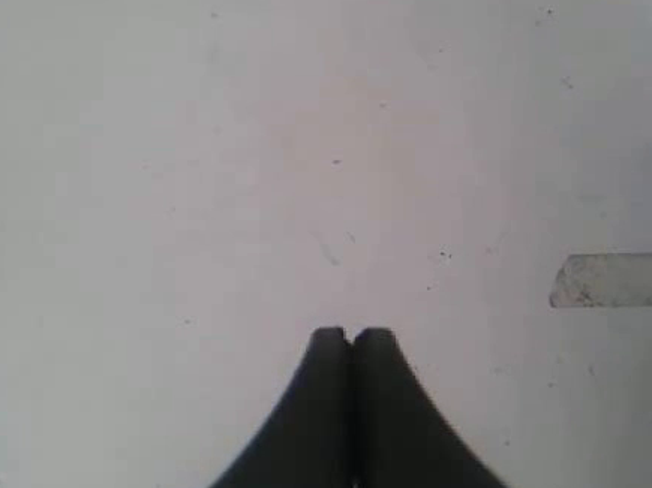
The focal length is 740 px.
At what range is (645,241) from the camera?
0.290 m

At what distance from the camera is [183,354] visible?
0.278 m

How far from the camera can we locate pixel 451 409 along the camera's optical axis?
0.903 ft

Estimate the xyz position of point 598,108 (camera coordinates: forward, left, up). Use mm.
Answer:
(302, -113, 56)

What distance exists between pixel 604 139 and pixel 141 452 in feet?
0.706

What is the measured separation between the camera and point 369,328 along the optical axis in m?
0.281

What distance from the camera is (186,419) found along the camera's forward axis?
0.896 ft

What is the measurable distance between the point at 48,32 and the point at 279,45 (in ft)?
0.315

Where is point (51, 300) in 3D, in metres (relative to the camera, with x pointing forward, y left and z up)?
(0.282, 0.102, -0.021)

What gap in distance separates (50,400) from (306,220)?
0.113 m

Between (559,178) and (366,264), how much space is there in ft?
0.282

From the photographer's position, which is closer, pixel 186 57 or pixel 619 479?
pixel 619 479

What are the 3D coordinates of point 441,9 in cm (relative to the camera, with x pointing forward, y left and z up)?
(31.0, -5.0, 10.1)

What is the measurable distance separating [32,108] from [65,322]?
0.290ft

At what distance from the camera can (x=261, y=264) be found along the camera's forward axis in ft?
0.937

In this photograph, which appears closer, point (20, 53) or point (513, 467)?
point (513, 467)

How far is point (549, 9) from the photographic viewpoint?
1.020ft

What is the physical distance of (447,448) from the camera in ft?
0.273

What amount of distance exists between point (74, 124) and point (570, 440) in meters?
0.225

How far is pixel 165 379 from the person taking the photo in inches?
10.87
